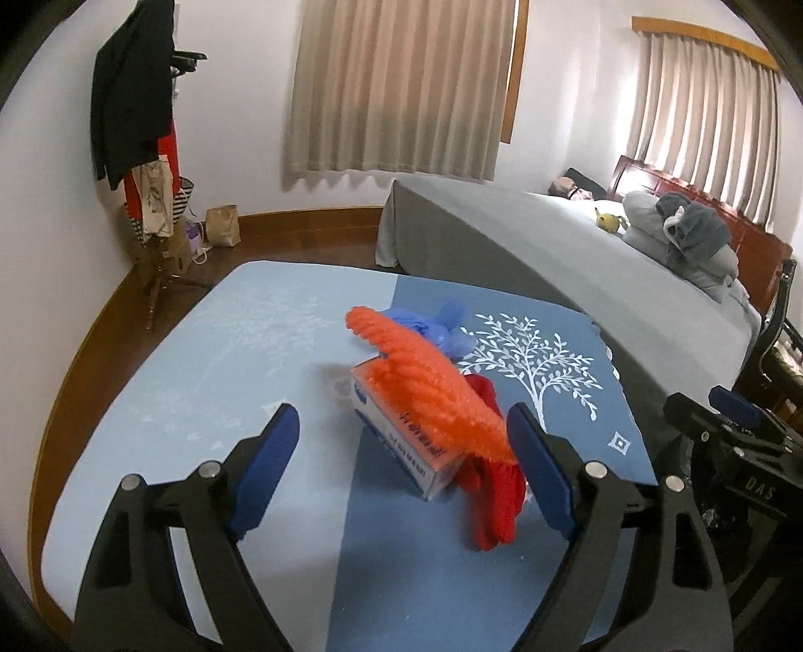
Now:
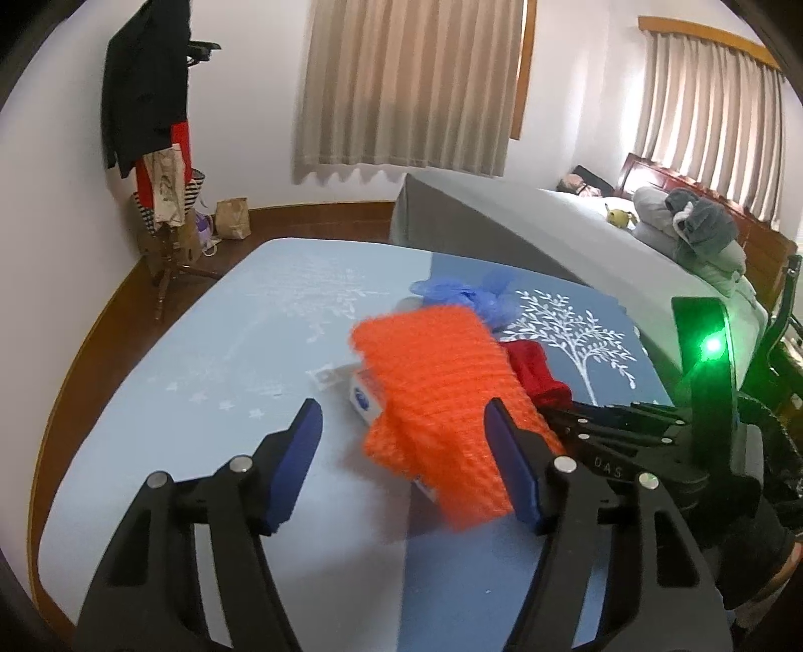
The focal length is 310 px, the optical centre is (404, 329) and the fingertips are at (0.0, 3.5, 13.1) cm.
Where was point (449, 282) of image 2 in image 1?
[404, 314]
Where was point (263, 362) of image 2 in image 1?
[226, 395]
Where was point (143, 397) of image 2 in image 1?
[124, 427]
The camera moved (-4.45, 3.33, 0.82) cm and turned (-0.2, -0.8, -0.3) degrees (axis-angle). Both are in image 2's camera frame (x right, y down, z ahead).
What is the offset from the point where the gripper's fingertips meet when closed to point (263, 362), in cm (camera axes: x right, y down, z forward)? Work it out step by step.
In image 1: (226, 395)
Lens distortion: too large to triangulate
Depth ~ 25.2 cm
Right of the camera ~ -12.4 cm
Down from the camera ~ 2.9 cm
From the fingertips = (right, down, depth) - fingertips = (-12.4, 2.9, 25.2) - (0.0, 3.5, 13.1) = (-12.4, -0.6, 12.1) cm
Between the fingers? no
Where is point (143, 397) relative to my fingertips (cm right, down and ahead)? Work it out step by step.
In image 1: (124, 427)
Lens distortion: too large to triangulate
Depth ~ 19.3 cm
Right of the camera ~ -22.9 cm
Down from the camera ~ 6.0 cm
From the fingertips = (right, down, depth) - fingertips = (-22.9, 6.0, 19.3) - (0.0, 3.5, 13.1) = (-22.9, 2.5, 6.2) cm
Between the fingers? no
